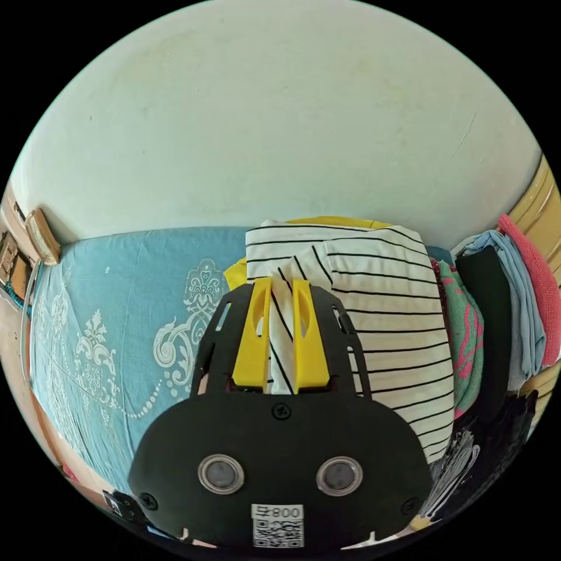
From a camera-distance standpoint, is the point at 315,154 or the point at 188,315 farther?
the point at 188,315

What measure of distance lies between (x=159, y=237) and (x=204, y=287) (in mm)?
318

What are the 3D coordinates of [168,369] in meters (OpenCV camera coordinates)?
(-0.328, 0.238, 0.362)

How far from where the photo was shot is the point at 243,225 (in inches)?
23.73

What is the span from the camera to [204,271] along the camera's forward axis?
19.26 inches

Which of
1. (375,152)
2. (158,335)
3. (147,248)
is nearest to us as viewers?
(375,152)

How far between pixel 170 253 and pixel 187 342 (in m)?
0.32

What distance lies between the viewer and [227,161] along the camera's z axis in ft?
1.20

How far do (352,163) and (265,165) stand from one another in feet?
0.81

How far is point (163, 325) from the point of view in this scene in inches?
16.08

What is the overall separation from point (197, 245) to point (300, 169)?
418mm

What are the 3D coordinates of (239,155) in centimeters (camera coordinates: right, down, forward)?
(-11.8, -35.0, 35.3)

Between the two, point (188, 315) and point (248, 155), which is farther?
point (188, 315)

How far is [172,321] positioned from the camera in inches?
16.44

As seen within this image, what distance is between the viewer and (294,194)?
0.48 metres

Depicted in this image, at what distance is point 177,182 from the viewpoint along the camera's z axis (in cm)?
39.5

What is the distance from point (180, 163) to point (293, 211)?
0.40 m

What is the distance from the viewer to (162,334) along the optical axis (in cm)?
39.8

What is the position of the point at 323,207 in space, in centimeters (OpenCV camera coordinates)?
(14.0, -27.5, 52.9)

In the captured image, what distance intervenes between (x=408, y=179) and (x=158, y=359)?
96.0 cm

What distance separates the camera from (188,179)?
397mm

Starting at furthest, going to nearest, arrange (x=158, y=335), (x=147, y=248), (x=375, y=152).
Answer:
(x=147, y=248)
(x=158, y=335)
(x=375, y=152)

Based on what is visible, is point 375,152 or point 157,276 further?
point 157,276
